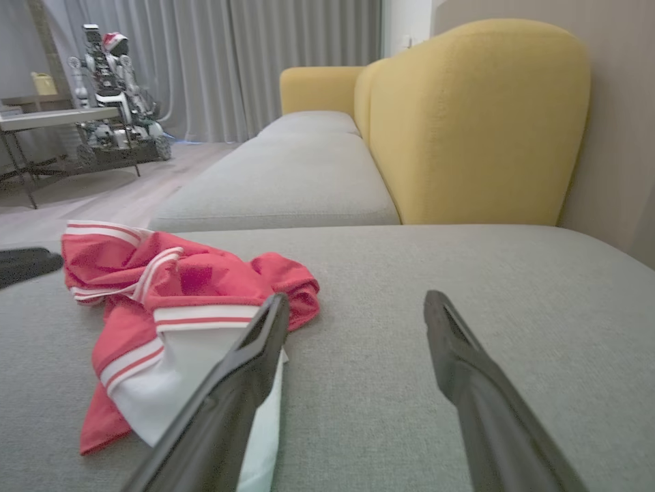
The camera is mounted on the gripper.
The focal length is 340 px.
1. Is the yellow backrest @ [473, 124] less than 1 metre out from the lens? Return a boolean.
True
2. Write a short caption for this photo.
Gripper near a crumpled red and white garment on a sofa
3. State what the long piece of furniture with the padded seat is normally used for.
Sitting or lounging
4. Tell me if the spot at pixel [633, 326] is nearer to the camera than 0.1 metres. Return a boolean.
False
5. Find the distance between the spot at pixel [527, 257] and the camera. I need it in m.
0.409 metres.
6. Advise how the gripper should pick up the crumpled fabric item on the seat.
Pinch a raised fold and lift gently
